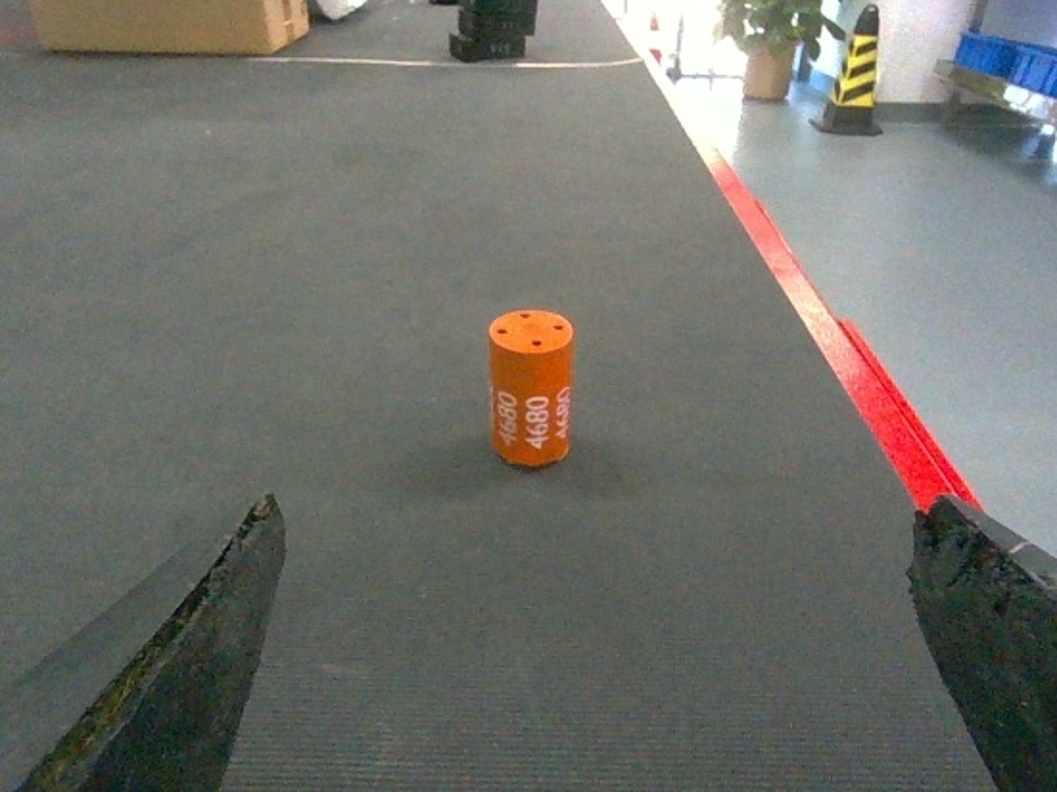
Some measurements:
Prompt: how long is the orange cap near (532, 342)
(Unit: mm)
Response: 87

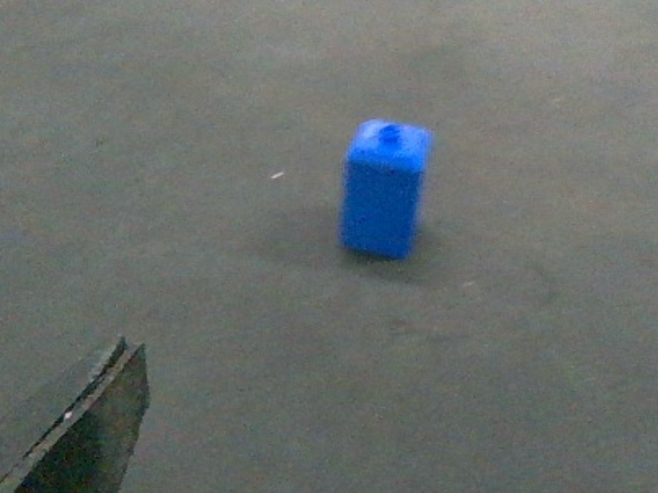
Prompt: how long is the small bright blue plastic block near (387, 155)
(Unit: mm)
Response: 84

